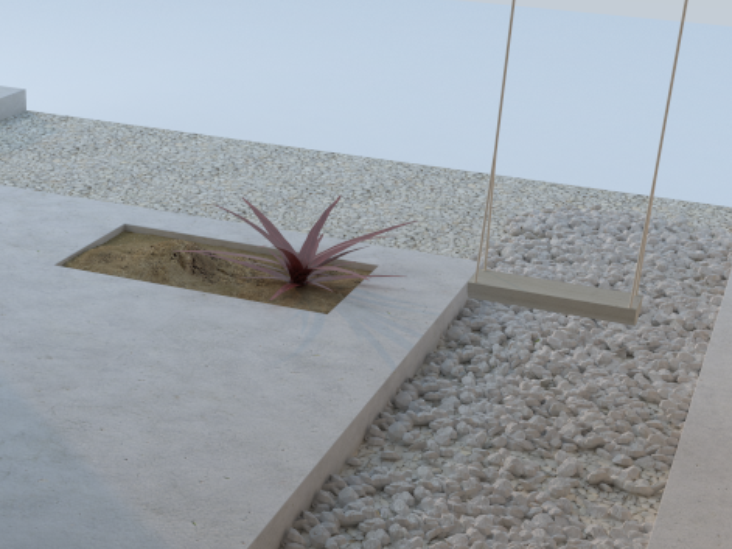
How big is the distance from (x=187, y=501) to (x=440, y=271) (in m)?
1.95

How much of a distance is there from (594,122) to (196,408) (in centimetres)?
755

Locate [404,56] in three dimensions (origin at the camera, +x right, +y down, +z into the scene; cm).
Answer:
(33, -194, 1290)

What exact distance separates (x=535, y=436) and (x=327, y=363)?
65 centimetres

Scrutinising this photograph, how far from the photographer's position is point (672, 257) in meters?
5.58

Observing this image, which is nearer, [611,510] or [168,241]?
[611,510]

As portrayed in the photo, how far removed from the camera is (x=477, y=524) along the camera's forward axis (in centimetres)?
337

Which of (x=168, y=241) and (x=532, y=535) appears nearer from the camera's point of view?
(x=532, y=535)

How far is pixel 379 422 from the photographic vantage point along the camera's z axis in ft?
13.0

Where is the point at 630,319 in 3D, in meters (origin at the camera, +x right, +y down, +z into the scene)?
(0.71, 0.13, 3.80)

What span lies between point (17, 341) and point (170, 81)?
7.48m

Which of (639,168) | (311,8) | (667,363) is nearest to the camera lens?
(667,363)

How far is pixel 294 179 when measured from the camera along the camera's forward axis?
21.1ft

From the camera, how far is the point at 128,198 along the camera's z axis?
19.6 feet

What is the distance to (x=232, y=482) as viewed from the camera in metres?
3.36

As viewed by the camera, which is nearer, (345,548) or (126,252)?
(345,548)

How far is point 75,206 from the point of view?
5.45m

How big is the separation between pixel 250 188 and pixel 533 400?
8.00ft

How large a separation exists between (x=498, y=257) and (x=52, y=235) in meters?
1.70

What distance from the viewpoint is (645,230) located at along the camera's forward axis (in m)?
3.74

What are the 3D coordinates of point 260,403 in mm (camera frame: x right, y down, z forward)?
(-294, 357, 3816)

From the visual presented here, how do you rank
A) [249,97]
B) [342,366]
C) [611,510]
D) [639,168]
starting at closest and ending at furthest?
1. [611,510]
2. [342,366]
3. [639,168]
4. [249,97]

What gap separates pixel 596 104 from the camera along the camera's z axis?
1141 cm
